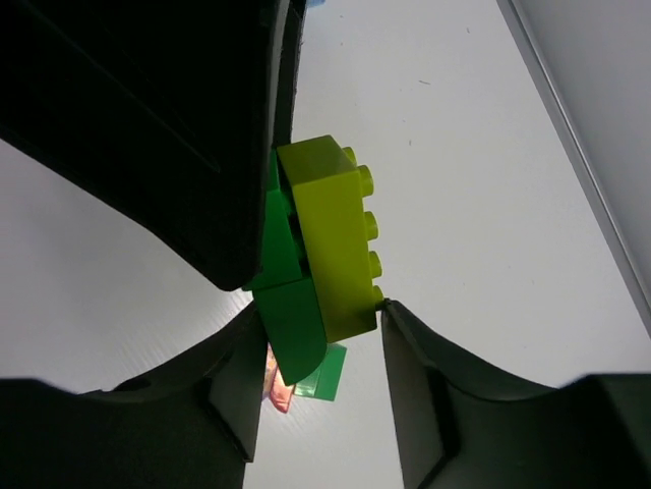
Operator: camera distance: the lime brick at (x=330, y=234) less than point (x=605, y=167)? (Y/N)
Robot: Y.
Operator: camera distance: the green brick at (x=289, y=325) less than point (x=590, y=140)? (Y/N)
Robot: Y.
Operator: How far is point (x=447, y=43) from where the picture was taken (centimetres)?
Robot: 44.1 centimetres or so.
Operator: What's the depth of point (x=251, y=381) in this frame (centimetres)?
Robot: 11.1 centimetres or so.
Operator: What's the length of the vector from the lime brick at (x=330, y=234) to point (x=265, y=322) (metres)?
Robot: Approximately 0.036 metres.
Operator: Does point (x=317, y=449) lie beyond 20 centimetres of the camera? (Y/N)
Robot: Y.
